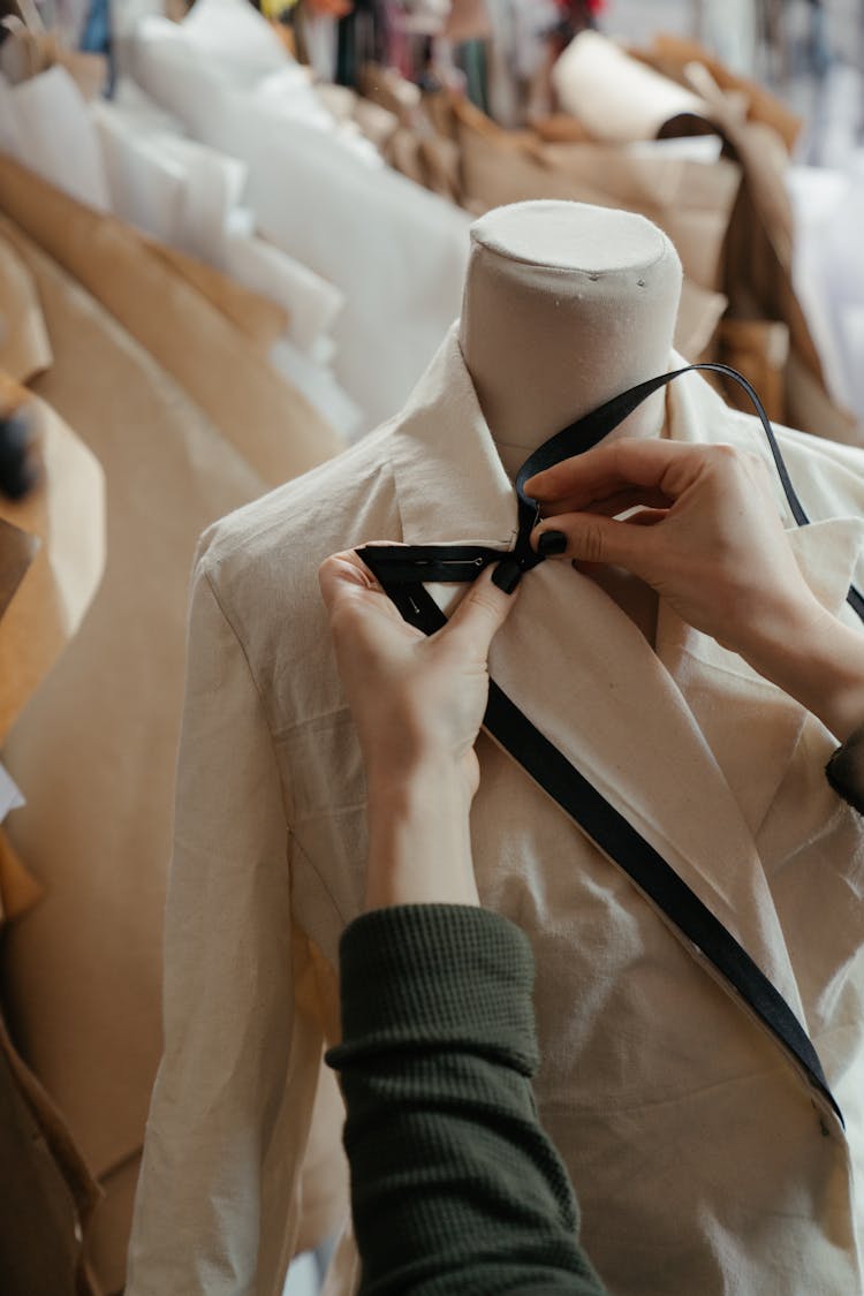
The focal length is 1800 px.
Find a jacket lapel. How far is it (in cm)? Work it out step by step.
Position in the image: (586, 669)
Opposite edges: (411, 404), (800, 1012)
Size in pixels = √((800 - 411)² + (1012 - 404)²) = 722 px
Actual size ≈ 38.4 cm
Depth = focal length × actual size / size in pixels = 1800 × 38.4 / 722 = 95.7 cm
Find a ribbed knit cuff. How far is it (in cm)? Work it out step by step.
Position in the image: (436, 983)
Opposite edges: (340, 972), (531, 991)
Size in pixels = √((531 - 340)² + (991 - 972)²) = 192 px
Actual size ≈ 8.9 cm
Depth = focal length × actual size / size in pixels = 1800 × 8.9 / 192 = 83.4 cm
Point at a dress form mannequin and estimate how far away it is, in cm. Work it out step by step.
Position in the image: (569, 330)
Opposite edges: (553, 201), (651, 641)
Size in pixels = √((651 - 553)² + (641 - 201)²) = 451 px
Actual size ≈ 23.7 cm
Depth = focal length × actual size / size in pixels = 1800 × 23.7 / 451 = 94.6 cm
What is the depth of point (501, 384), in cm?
97.7
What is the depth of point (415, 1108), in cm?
80.6
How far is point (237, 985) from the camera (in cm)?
99.9
